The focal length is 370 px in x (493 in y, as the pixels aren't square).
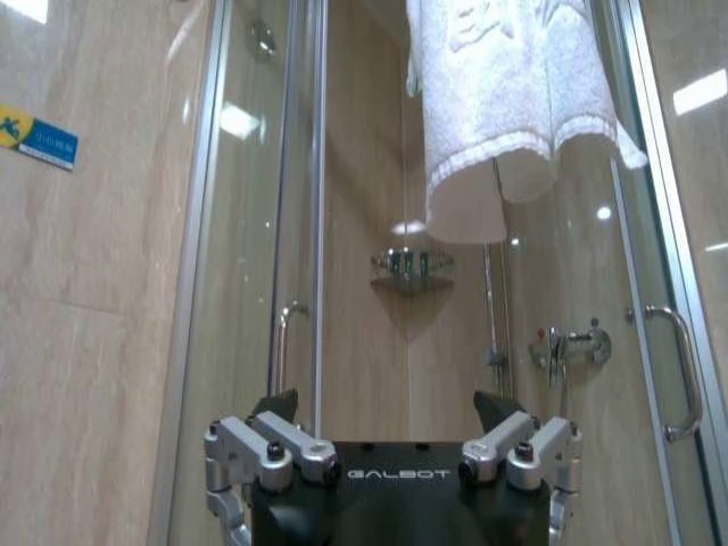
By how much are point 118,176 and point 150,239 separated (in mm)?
118

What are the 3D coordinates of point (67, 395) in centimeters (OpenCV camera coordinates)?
(-55.7, 16.2, 68.5)

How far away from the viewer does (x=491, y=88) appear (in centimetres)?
40.8

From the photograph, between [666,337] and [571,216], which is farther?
[571,216]

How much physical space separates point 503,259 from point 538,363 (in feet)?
0.894

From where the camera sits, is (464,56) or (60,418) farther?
(60,418)

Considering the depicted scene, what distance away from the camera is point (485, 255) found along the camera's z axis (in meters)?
1.230

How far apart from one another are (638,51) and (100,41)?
4.423ft

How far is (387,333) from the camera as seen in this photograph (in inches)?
54.42

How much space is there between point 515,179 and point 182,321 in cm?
72.5

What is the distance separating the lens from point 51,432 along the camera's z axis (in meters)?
0.661

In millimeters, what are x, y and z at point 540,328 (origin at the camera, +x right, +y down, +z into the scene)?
(524, 111, 1123)

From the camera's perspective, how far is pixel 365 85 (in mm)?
1529

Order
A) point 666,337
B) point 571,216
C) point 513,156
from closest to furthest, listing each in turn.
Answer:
point 513,156 → point 666,337 → point 571,216

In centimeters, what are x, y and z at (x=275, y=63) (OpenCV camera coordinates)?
(-28.0, -49.4, 113.1)

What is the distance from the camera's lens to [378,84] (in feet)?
5.213

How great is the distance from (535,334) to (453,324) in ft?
0.948

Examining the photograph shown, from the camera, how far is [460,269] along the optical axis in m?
1.356

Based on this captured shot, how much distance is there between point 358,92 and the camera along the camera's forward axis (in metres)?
1.491

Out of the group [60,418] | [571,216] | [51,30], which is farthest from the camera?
[571,216]

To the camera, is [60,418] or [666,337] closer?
[666,337]

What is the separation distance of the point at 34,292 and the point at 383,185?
1114 millimetres

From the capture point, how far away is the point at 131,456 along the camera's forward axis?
740 millimetres
